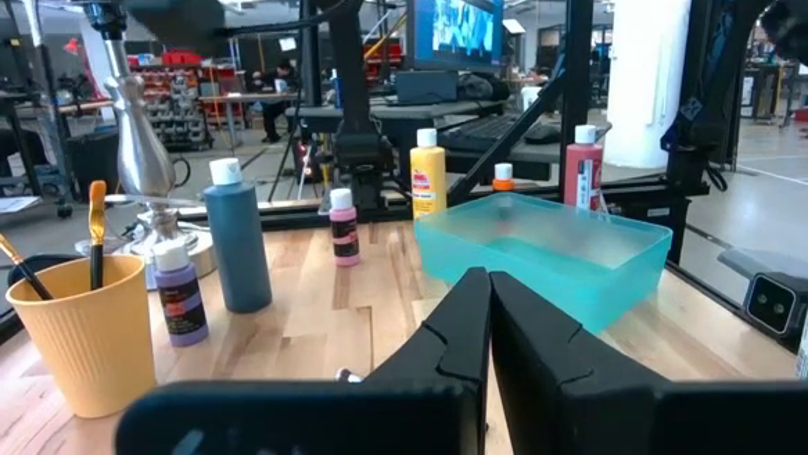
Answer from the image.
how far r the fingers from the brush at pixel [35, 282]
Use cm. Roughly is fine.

37 cm

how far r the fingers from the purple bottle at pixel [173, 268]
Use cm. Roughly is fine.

41 cm

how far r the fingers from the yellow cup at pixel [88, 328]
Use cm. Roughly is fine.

35 cm

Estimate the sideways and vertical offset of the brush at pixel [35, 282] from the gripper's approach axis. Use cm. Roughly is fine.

left: 31 cm, down: 10 cm

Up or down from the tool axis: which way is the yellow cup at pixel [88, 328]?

down

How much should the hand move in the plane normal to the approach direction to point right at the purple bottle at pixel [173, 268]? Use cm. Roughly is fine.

left: 27 cm, down: 14 cm

